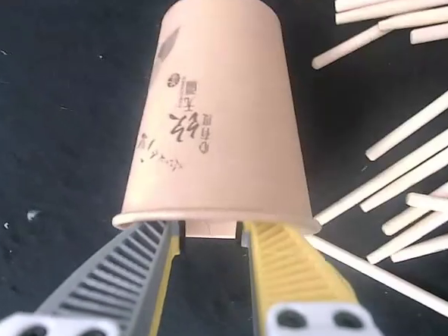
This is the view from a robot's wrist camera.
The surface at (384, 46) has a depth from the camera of 15.9 centimeters.
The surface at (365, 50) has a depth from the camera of 16.2 centimeters.
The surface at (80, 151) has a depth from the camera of 23.4 centimeters.
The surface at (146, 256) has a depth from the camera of 9.8 centimeters.
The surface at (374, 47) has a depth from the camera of 16.1 centimeters.
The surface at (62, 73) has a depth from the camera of 23.5 centimeters.
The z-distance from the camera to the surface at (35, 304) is 26.0 centimeters.
